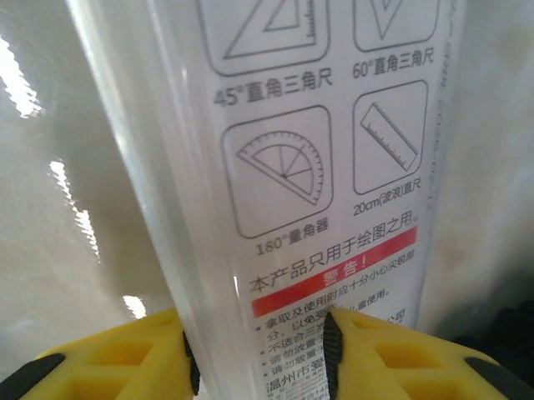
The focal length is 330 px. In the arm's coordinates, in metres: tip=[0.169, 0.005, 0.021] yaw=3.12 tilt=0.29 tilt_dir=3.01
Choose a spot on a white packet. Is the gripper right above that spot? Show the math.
White packet: pixel (325, 167)
Where the gripper would land: (264, 322)
Error right in the image ≈ 0.019 m
Error up in the image ≈ 0.042 m
Image right, in the arm's axes = (cos(yaw), sin(yaw)) = (cos(3.12), sin(3.12)) = (-1.000, 0.022)
Image up, in the arm's axes = (-sin(yaw), cos(yaw)) = (-0.022, -1.000)
Move = error right · image right + error up · image up = 0.019 · (-1.000, 0.022) + 0.042 · (-0.022, -1.000) = (-0.020, -0.042) m
Target = tip + move = (0.169, 0.005) + (-0.020, -0.042) = (0.149, -0.037) m
Length of the move = √((-0.020)² + (-0.042)²) = 0.047 m
Lined up (within 0.02 m)? 0.047 ≥ 0.02, so no
